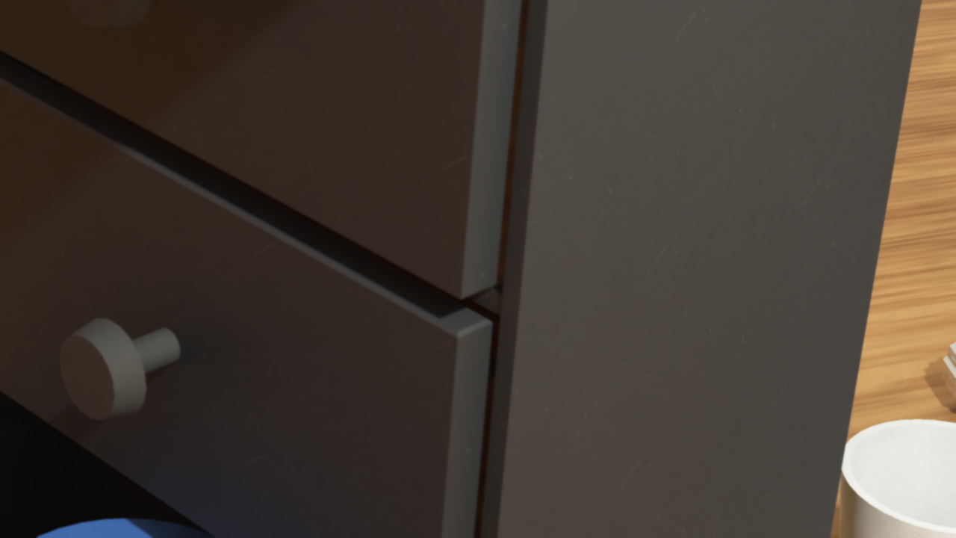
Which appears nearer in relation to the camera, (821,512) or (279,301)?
(279,301)

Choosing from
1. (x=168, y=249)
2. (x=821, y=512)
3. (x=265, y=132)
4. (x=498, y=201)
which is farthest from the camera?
(x=821, y=512)

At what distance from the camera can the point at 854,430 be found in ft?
3.27

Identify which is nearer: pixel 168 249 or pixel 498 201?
pixel 498 201

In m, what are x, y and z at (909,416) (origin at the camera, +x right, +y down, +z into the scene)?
(0.177, 0.061, 1.010)

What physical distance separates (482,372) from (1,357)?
0.20 m

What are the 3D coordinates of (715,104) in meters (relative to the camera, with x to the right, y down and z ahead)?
(0.059, -0.041, 0.613)

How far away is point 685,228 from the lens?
625mm

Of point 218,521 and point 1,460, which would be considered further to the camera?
point 1,460

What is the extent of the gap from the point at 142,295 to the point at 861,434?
0.903 feet

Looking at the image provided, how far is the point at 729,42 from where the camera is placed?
607 millimetres

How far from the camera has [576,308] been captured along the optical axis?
1.979ft

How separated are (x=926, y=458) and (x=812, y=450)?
138 millimetres

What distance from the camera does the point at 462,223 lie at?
574mm

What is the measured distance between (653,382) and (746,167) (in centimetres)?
6.1

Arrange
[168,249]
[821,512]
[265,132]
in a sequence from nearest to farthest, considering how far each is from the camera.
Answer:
[265,132] < [168,249] < [821,512]

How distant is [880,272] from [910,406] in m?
0.12

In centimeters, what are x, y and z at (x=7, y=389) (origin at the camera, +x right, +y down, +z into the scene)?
(-14.2, 3.6, 74.2)

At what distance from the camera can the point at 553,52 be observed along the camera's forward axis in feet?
1.83

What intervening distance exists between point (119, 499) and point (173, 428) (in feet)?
0.39

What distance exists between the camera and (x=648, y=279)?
0.62 meters

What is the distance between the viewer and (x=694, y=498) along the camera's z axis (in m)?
0.68

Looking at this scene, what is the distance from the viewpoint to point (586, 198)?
589mm
